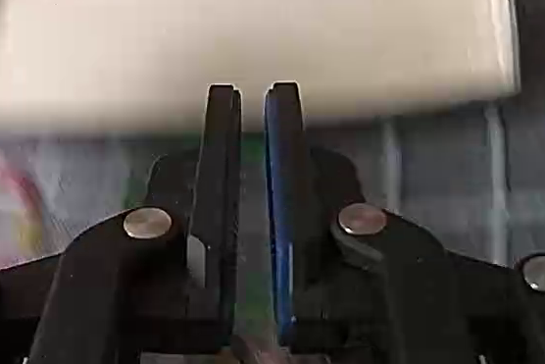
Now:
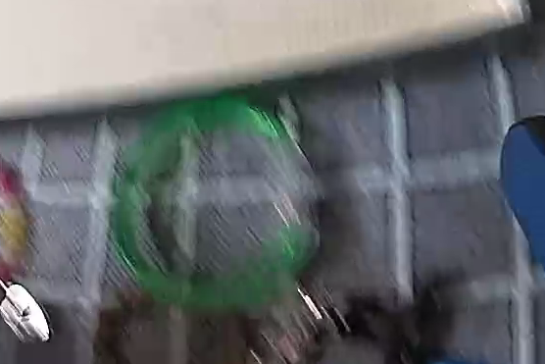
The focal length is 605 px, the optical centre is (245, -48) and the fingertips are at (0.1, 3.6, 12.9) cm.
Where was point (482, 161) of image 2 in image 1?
[472, 214]
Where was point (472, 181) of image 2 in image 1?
[461, 232]
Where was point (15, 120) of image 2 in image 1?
[34, 136]
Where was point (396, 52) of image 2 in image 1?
[391, 111]
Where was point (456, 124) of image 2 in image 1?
[450, 174]
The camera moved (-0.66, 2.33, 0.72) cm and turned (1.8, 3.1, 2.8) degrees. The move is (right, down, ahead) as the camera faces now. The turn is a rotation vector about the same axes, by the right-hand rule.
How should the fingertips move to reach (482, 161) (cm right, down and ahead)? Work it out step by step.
Match in image 1: (472, 214)
Lens distortion: too large to triangulate
Estimated depth ≈ 18.4 cm
Right of the camera ≈ 8.0 cm
Down from the camera ≈ 7.0 cm
Offset = (right, down, depth) - fingertips = (8.0, 7.0, 18.4) - (0.1, 3.6, 12.9) = (7.9, 3.4, 5.5) cm
Between the fingers? no
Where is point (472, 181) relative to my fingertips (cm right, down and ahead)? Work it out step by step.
Match in image 1: (461, 232)
Lens distortion: too large to triangulate
Estimated depth ≈ 18.2 cm
Right of the camera ≈ 7.6 cm
Down from the camera ≈ 7.6 cm
Offset = (right, down, depth) - fingertips = (7.6, 7.6, 18.2) - (0.1, 3.6, 12.9) = (7.5, 4.0, 5.3) cm
Between the fingers? no
